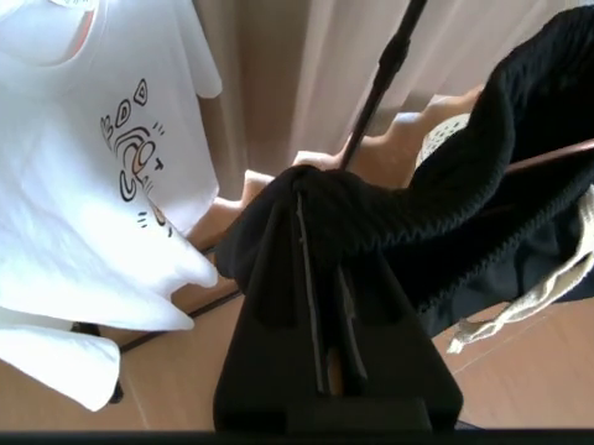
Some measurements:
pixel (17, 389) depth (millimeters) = 1095
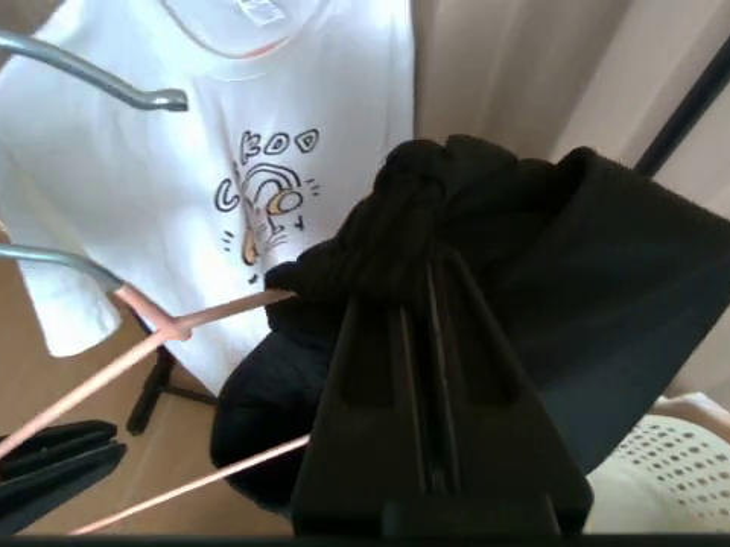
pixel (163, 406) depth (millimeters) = 1213
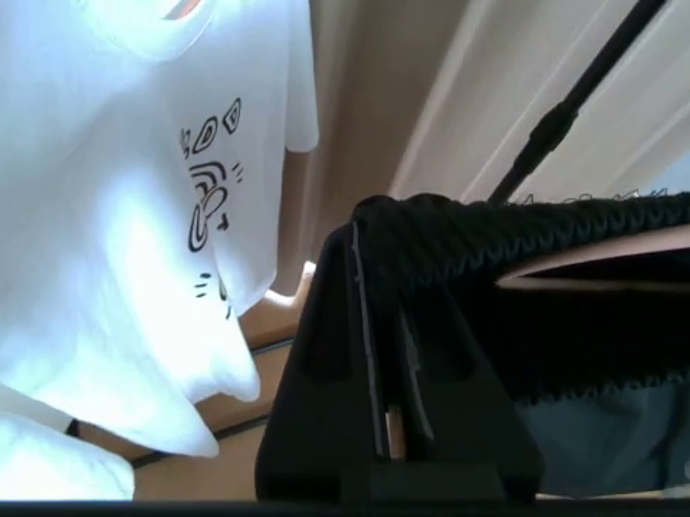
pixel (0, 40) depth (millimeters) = 147
